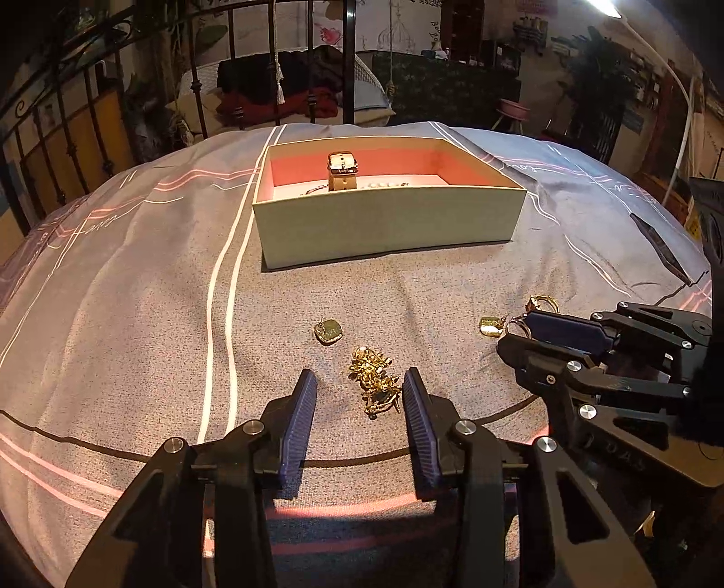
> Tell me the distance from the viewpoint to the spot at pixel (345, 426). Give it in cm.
That's 10.7 cm.
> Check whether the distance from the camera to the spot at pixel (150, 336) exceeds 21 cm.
no
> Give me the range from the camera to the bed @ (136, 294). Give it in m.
Approximately 0.153 m.
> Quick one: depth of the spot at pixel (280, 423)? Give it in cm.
Approximately 8.2 cm.
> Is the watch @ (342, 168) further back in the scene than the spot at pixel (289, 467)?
yes
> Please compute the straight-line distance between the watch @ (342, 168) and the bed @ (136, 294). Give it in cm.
I get 17.4 cm.
